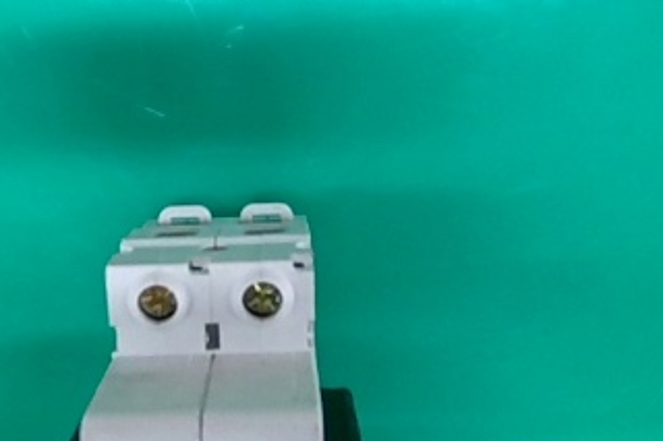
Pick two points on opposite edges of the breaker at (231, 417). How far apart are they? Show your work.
True span ≈ 3.7 cm
Edge pixels: (83, 417), (322, 417)
Apparent span = 322 - 83 = 239 px
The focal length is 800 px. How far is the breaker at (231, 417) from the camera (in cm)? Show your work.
Depth = focal length × true span / apparent span = 800 × 3.7 / 239 = 12.4 cm
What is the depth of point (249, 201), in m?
0.19
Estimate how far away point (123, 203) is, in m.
0.19
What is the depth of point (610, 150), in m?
0.19
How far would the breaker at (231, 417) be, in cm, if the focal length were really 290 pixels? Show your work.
Depth = focal length × true span / apparent span = 290 × 3.7 / 239 = 4.5 cm
